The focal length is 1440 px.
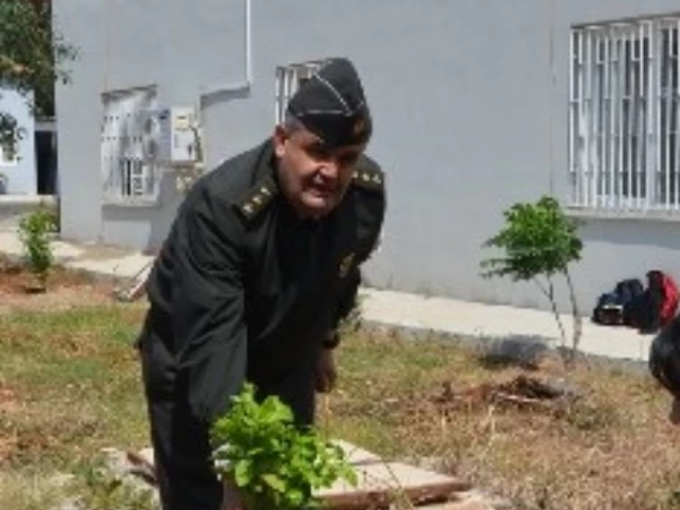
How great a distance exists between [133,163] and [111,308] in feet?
16.0

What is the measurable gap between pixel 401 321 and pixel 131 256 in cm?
675

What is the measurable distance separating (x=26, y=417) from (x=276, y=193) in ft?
15.3

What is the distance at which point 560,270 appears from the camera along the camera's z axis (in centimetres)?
889

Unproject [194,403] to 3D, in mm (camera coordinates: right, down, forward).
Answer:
(-322, 331, 3203)

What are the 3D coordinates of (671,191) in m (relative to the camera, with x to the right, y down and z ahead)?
(2.15, -0.41, 9.26)

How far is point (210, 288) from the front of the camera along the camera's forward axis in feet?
10.7

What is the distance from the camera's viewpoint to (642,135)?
31.0 ft

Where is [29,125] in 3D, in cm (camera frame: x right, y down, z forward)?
(-814, -336, 3867)

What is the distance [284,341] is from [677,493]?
280cm

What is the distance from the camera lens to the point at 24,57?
51.2ft

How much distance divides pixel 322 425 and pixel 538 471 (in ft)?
4.89

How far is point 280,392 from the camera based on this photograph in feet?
12.3

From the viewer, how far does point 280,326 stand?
11.6 ft

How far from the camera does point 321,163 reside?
10.5ft

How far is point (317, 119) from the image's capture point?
3.16 meters

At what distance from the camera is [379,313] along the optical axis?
35.5ft

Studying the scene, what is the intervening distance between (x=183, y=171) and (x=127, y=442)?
8727 mm
